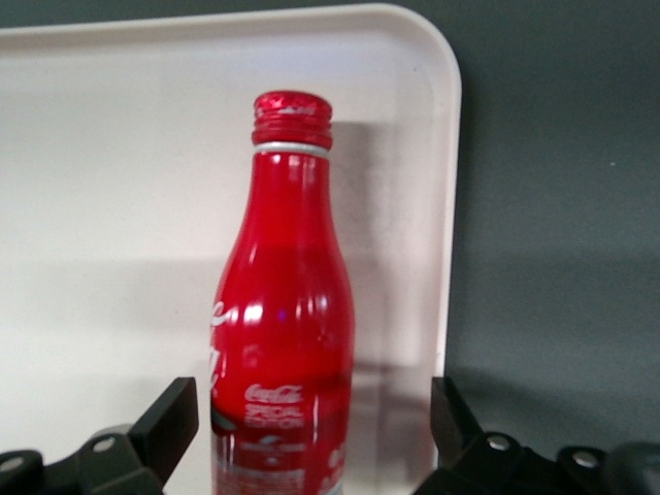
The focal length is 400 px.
the spot at pixel (583, 378) observed depth:
16cm.
the spot at pixel (208, 296) distance from the spot at pixel (521, 246):
14cm.
distance the spot at pixel (176, 33) to the spot at pixel (338, 167):
10cm.
measured distance the spot at pixel (263, 38) to the spot at pixel (237, 78):
2cm.
measured depth of the spot at pixel (263, 38):
18cm.
the spot at pixel (338, 167) observed depth:
18cm.
depth gap the spot at pixel (208, 296) vs the spot at pixel (521, 246):
3cm.
camera range to the spot at pixel (237, 78):
19cm.
